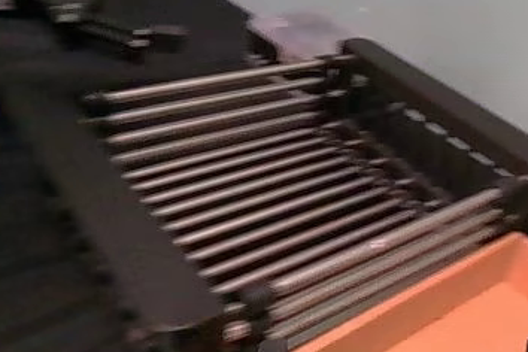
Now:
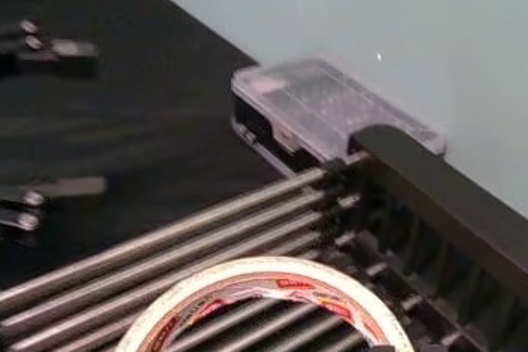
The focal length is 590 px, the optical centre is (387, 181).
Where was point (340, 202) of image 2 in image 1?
[329, 92]
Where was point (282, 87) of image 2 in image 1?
[287, 26]
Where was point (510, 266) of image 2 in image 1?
[442, 112]
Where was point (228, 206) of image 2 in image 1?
[254, 70]
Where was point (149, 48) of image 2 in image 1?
[177, 6]
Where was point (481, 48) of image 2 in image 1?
out of view
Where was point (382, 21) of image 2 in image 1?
out of view
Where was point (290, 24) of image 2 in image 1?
out of view
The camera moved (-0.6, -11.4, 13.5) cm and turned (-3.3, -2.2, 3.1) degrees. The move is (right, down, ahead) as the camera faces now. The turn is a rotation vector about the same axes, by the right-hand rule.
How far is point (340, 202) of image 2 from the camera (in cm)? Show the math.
In image 1: (329, 92)
Lens distortion: small
With the camera's turn undone = (329, 92) rotated by (3.3, 2.2, -3.1) degrees = (346, 60)
Shift in y = 60 - 202 = -142 px
Pixels from centre = 60 - 181 = -121 px
Depth = (focal length * move down - pixels from centre * move ahead) / shift = (590 * (-11.4) - (-121) * 13.5) / (-142) = (-6726 - (-1633.5)) / (-142) = -5092.5 / (-142) = 35.9 cm
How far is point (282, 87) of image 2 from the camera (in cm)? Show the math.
In image 1: (287, 26)
Lens distortion: small
With the camera's turn undone = (287, 26) rotated by (3.3, 2.2, -3.1) degrees = (299, -5)
Shift in y = -5 - 87 = -92 px
Pixels from centre = -5 - 181 = -186 px
Depth = (focal length * move down - pixels from centre * move ahead) / shift = (590 * (-11.4) - (-186) * 13.5) / (-92) = (-6726 - (-2511)) / (-92) = -4215 / (-92) = 45.8 cm
